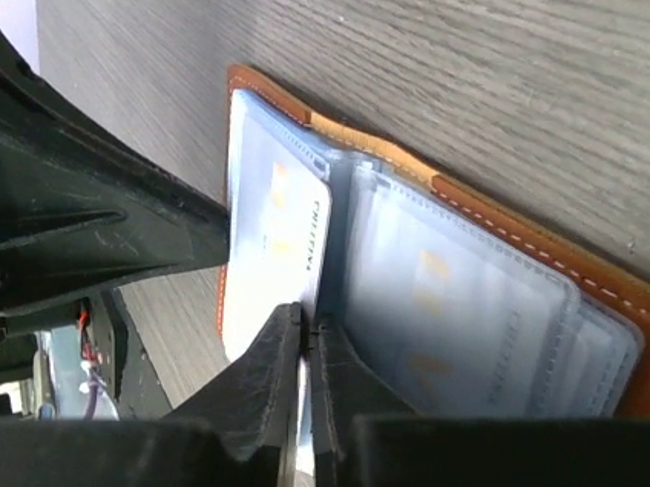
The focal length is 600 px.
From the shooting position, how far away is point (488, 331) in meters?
0.104

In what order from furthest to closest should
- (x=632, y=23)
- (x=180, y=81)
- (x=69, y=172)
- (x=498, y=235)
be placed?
(x=180, y=81)
(x=69, y=172)
(x=498, y=235)
(x=632, y=23)

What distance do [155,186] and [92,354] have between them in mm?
315

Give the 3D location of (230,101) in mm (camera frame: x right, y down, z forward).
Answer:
(-30, -46, 193)

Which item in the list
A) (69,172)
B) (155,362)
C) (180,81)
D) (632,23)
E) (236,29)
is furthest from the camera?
(155,362)

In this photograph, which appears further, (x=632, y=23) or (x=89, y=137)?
(x=89, y=137)

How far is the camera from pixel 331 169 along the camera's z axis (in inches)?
5.18

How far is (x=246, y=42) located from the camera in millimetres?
185

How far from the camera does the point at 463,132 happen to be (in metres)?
0.112

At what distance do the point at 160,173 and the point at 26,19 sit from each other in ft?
1.755

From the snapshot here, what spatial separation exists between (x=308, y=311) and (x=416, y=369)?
33 millimetres

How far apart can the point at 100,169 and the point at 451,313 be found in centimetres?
11.1

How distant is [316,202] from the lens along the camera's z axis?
137 millimetres

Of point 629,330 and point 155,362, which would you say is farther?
point 155,362

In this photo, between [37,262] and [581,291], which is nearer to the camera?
[581,291]

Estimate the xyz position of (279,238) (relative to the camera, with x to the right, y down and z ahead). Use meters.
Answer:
(-0.012, -0.001, 0.156)

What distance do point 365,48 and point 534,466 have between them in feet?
0.380

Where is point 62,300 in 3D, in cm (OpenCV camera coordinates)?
(-8.3, 1.8, 18.7)

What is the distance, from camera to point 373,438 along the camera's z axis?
3.9cm

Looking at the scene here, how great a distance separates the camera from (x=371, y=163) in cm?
13.0

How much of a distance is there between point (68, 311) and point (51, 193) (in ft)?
0.989

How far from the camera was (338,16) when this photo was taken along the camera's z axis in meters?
0.142

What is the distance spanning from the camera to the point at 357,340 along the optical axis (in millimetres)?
137
